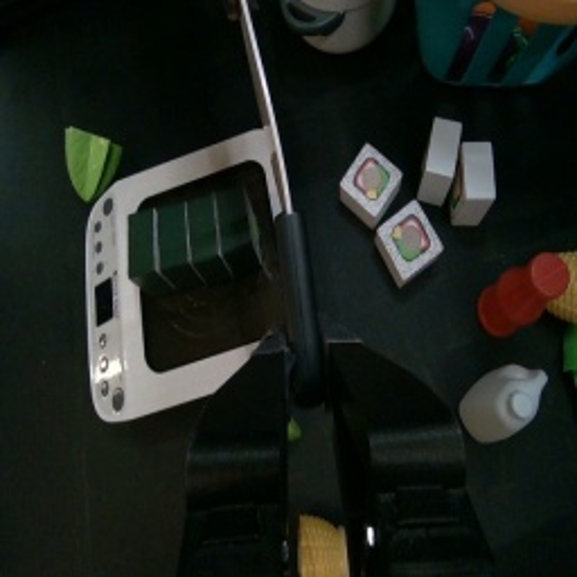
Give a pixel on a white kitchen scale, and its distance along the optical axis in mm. (140,339), 275 millimeters
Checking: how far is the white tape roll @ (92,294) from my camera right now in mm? I can't find the white tape roll in this picture.
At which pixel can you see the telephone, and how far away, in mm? I can't find the telephone in this picture.
